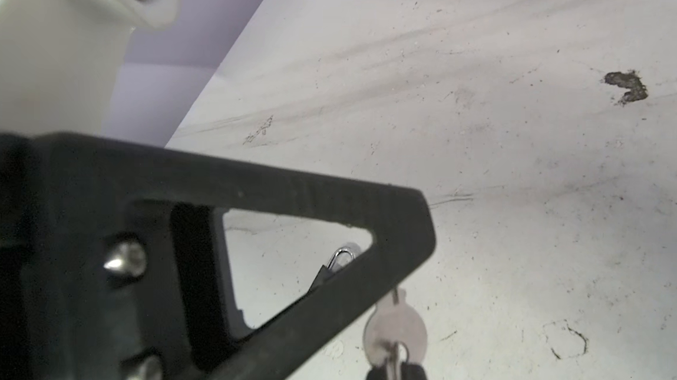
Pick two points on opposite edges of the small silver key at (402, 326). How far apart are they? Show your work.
Physical span ~ 1.5 cm
Edge pixels: (364, 330), (424, 324)
Span in the image = sqrt((424 - 364)**2 + (330 - 324)**2) = 60 px
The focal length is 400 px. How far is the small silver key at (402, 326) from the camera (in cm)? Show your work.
Depth = focal length * physical span / span in the image = 400 * 1.5 / 60 = 10.0 cm
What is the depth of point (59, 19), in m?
0.10
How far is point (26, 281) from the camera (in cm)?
6.8
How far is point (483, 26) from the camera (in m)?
0.37
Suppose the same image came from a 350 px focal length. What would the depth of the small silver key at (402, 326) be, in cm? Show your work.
Depth = focal length * physical span / span in the image = 350 * 1.5 / 60 = 8.8 cm
